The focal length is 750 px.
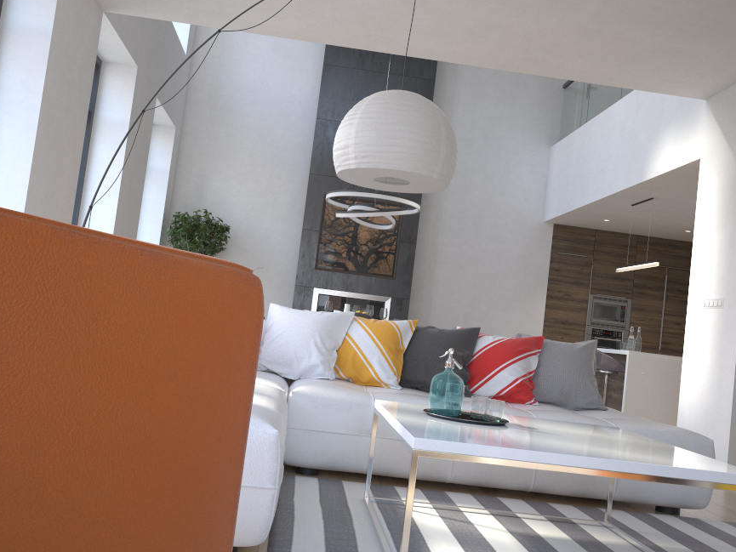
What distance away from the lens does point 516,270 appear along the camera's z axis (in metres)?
10.3

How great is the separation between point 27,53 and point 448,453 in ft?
13.6

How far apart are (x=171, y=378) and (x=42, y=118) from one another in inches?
188

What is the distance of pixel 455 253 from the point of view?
1023 centimetres

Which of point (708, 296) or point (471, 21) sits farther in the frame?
point (708, 296)

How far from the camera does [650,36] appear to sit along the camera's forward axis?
5264 mm

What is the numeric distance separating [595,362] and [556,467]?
2.54m

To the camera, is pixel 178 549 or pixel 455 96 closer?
pixel 178 549

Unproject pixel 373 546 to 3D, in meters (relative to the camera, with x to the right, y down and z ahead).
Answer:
(0.02, 0.92, 2.57)

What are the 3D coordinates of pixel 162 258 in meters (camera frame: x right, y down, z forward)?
(-0.20, -0.02, 0.74)

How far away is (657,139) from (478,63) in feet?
7.12

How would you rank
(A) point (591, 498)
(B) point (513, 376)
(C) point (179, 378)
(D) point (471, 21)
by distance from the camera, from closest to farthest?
1. (C) point (179, 378)
2. (A) point (591, 498)
3. (B) point (513, 376)
4. (D) point (471, 21)

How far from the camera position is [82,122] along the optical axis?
19.0 feet

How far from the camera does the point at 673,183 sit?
732 cm

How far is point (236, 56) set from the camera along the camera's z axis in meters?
10.1

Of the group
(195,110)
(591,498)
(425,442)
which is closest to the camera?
(425,442)

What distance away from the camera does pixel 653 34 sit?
17.2ft

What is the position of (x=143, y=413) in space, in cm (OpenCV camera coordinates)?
(-21, 13, 70)

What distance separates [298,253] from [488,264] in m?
2.58

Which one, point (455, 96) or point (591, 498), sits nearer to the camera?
point (591, 498)

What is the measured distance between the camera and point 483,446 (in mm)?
2218

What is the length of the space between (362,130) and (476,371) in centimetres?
169

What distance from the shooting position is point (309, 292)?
382 inches
